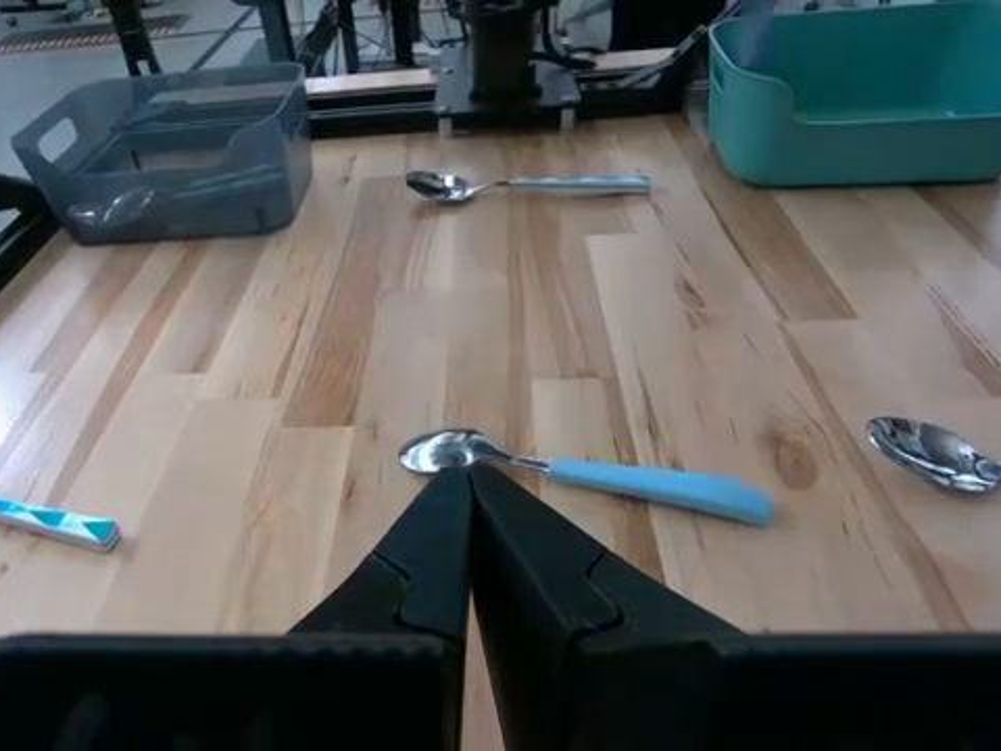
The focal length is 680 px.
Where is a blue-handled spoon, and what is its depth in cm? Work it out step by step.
Pixel: (455, 447)
Opposite edges: (404, 445), (769, 501)
Span in the image = sqrt((769 - 404)^2 + (501 - 445)^2) = 369 px
Actual span ≈ 15.7 cm
Distance from the camera = focal length * actual span / span in the image = 680 * 15.7 / 369 = 28.9 cm
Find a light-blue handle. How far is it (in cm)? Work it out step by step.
Pixel: (710, 493)
Opposite edges: (563, 461), (770, 508)
Span in the image = sqrt((770 - 563)^2 + (508 - 461)^2) = 212 px
Actual span ≈ 8.3 cm
Distance from the camera = focal length * actual span / span in the image = 680 * 8.3 / 212 = 26.6 cm
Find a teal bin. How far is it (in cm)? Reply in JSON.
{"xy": [872, 94], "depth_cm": 52.2}
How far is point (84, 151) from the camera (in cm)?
55.4
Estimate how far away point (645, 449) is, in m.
0.306
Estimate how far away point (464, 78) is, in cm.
63.9
